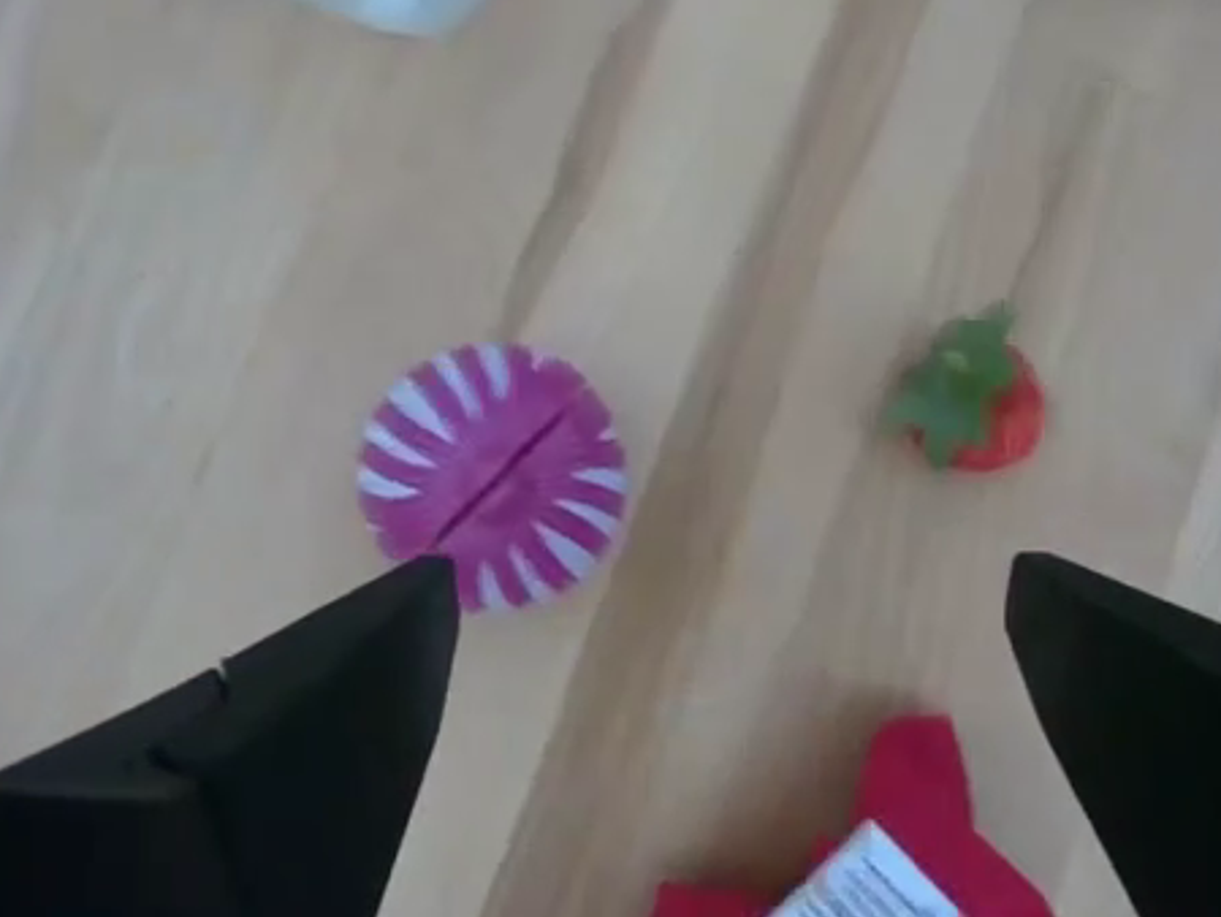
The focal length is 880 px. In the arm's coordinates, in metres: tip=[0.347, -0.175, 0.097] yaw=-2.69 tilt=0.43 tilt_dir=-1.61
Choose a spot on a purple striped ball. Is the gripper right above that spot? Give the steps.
Purple striped ball: pixel (489, 476)
Where the gripper would land: (616, 538)
Offset right in the image: about -0.029 m
Offset up in the image: about 0.015 m
Image right, in the arm's axes = (cos(yaw), sin(yaw)) = (cos(-2.69), sin(-2.69)) = (-0.900, -0.436)
Image up, in the arm's axes = (-sin(yaw), cos(yaw)) = (0.436, -0.900)
Move = offset right * image right + offset up * image up = -0.029 * (-0.900, -0.436) + 0.015 * (0.436, -0.900) = (0.033, -0.001) m
New position = tip + move = (0.347, -0.175) + (0.033, -0.001) = (0.380, -0.176) m
Length of the move = sqrt(0.033^2 + (-0.001)^2) = 0.033 m
Lined up (within 0.02 m)? 0.033 >= 0.02, so no
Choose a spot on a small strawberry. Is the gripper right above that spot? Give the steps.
Small strawberry: pixel (975, 397)
Where the gripper would land: (616, 538)
Offset right in the image: about 0.077 m
Offset up in the image: about 0.033 m
Image right, in the arm's axes = (cos(yaw), sin(yaw)) = (cos(-2.69), sin(-2.69)) = (-0.900, -0.436)
Image up, in the arm's axes = (-sin(yaw), cos(yaw)) = (0.436, -0.900)
Move = offset right * image right + offset up * image up = 0.077 * (-0.900, -0.436) + 0.033 * (0.436, -0.900) = (-0.055, -0.063) m
New position = tip + move = (0.347, -0.175) + (-0.055, -0.063) = (0.292, -0.238) m
Length of the move = sqrt((-0.055)^2 + (-0.063)^2) = 0.084 m
Lined up (within 0.02 m)? 0.084 >= 0.02, so no
